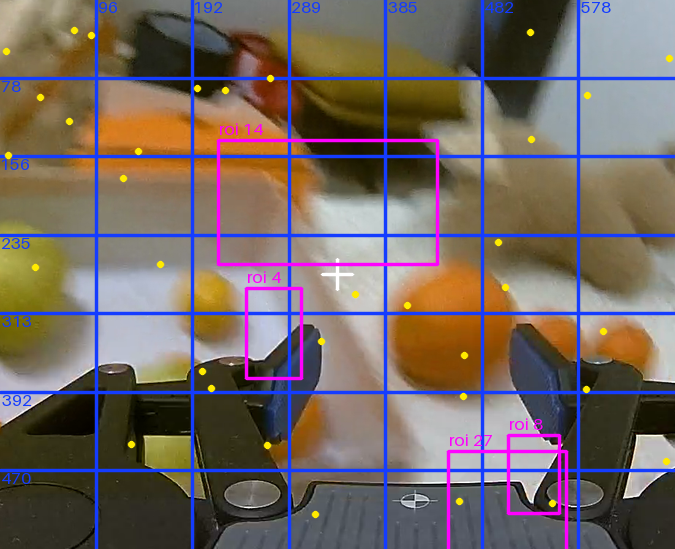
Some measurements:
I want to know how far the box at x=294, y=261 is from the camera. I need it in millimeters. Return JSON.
{"value_mm": 290}

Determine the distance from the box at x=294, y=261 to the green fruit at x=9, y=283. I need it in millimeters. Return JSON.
{"value_mm": 148}

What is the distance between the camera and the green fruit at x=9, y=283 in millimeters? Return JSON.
{"value_mm": 219}

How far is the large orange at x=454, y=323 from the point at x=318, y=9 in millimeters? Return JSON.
{"value_mm": 1677}

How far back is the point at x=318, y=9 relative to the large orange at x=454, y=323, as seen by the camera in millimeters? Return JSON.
{"value_mm": 1404}

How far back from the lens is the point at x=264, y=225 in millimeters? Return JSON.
{"value_mm": 329}

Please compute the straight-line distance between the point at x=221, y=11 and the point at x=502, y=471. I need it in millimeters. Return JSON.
{"value_mm": 1701}

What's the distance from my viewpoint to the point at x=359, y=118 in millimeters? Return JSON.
{"value_mm": 1415}

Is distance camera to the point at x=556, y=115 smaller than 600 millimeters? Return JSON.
{"value": false}

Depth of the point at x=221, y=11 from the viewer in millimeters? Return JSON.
{"value_mm": 1599}

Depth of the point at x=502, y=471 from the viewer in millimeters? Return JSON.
{"value_mm": 262}

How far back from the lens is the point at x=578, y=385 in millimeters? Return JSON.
{"value_mm": 99}

